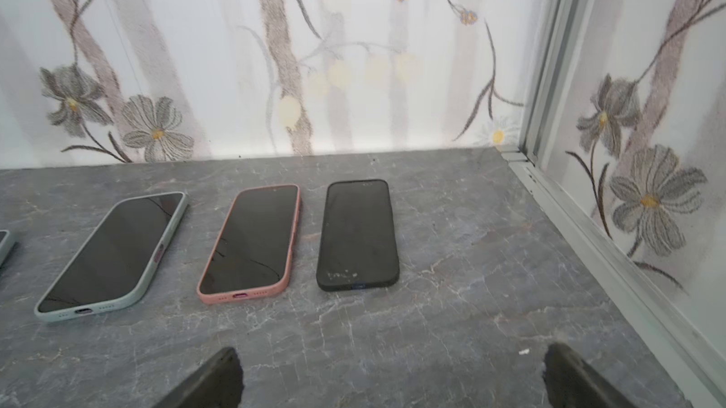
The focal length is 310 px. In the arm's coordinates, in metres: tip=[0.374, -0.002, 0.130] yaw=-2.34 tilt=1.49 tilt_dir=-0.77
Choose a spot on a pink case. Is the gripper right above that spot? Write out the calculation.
Pink case: at (245, 295)
Spot straight below the gripper: below the image
Offset right in the image ≈ -0.121 m
Offset up in the image ≈ 0.122 m
Image right, in the arm's axes = (cos(yaw), sin(yaw)) = (cos(-2.34), sin(-2.34)) = (-0.696, -0.718)
Image up, in the arm's axes = (-sin(yaw), cos(yaw)) = (0.718, -0.696)
Move = offset right · image right + offset up · image up = -0.121 · (-0.696, -0.718) + 0.122 · (0.718, -0.696) = (0.172, 0.002) m
Target = tip + move = (0.374, -0.002) + (0.172, 0.002) = (0.546, 0.000) m
Distance to move = √(0.172² + 0.002²) = 0.172 m
Lined up (within 0.02 m)? 0.172 ≥ 0.02, so no
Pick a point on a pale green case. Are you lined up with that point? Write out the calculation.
Pale green case: at (113, 251)
Spot straight below the gripper: below the image
Offset right in the image ≈ -0.265 m
Offset up in the image ≈ 0.168 m
Image right, in the arm's axes = (cos(yaw), sin(yaw)) = (cos(-2.34), sin(-2.34)) = (-0.696, -0.718)
Image up, in the arm's axes = (-sin(yaw), cos(yaw)) = (0.718, -0.696)
Move = offset right · image right + offset up · image up = -0.265 · (-0.696, -0.718) + 0.168 · (0.718, -0.696) = (0.305, 0.073) m
Target = tip + move = (0.374, -0.002) + (0.305, 0.073) = (0.679, 0.071) m
Distance to move = √(0.305² + 0.073²) = 0.314 m
Lined up (within 0.02 m)? 0.314 ≥ 0.02, so no
